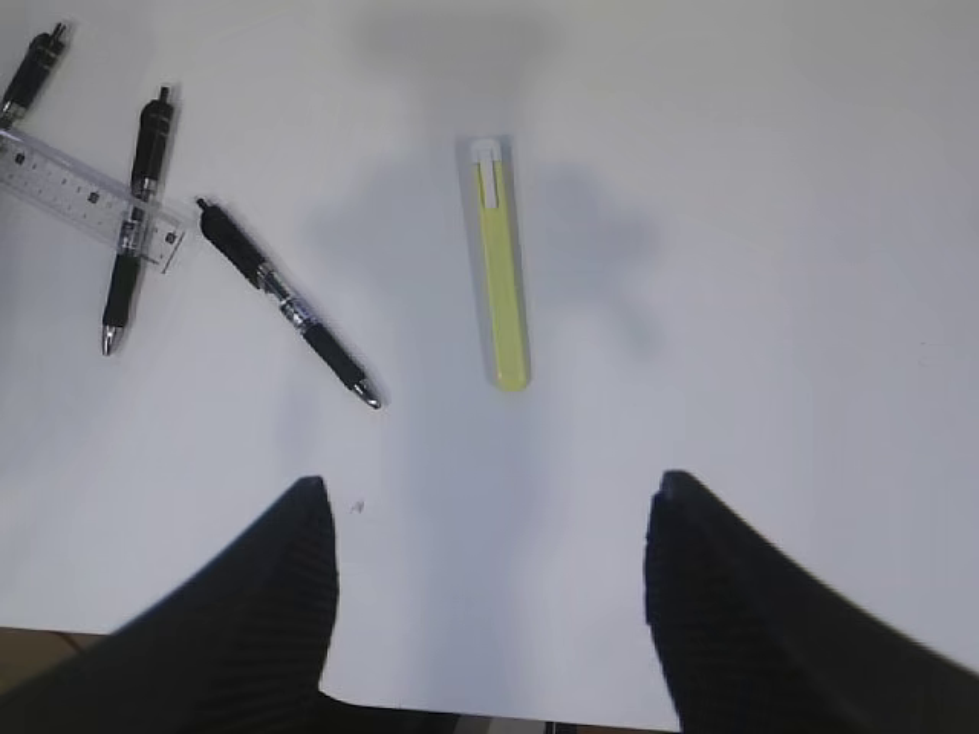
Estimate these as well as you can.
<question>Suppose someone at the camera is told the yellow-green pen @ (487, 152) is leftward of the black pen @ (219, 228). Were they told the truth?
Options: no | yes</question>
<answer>no</answer>
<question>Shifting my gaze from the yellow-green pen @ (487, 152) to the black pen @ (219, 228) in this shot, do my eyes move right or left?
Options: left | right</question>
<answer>left</answer>
